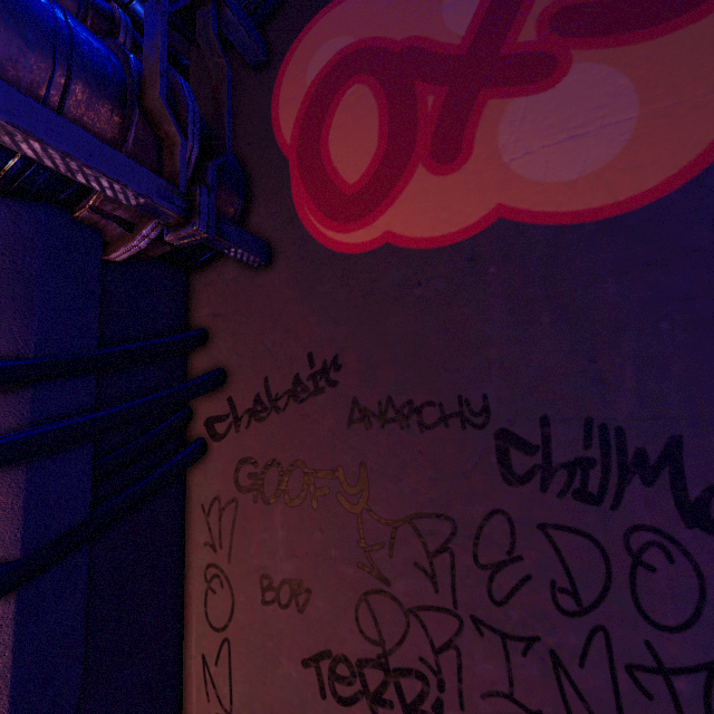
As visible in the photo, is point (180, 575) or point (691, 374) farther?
point (180, 575)

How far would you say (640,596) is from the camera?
214cm

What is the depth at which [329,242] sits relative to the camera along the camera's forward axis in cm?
322

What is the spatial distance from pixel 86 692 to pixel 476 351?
387 centimetres

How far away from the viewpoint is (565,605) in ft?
7.50

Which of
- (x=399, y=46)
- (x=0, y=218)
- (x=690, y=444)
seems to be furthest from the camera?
(x=399, y=46)

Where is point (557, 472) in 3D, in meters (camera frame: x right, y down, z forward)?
(1.33, 0.77, 2.37)

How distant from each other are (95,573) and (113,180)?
2.89 m

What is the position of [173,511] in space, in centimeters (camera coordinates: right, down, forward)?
(-178, 150, 346)

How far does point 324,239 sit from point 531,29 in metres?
2.21

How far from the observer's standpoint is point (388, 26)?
10.5ft

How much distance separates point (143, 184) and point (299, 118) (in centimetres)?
192

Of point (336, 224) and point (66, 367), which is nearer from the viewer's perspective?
point (66, 367)

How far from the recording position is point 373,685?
271 centimetres

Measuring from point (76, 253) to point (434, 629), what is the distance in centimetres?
378

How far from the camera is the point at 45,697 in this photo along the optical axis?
225cm

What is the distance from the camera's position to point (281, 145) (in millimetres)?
3537

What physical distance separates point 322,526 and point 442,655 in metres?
1.23

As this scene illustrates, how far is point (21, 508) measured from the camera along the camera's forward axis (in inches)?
87.6

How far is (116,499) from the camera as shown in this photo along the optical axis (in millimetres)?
2754

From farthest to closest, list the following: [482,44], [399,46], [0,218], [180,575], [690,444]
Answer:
[180,575] → [399,46] → [482,44] → [0,218] → [690,444]

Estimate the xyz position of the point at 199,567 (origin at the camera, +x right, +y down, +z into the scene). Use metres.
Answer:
(-1.53, 2.04, 3.46)

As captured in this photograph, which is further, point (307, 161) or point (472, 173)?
point (307, 161)
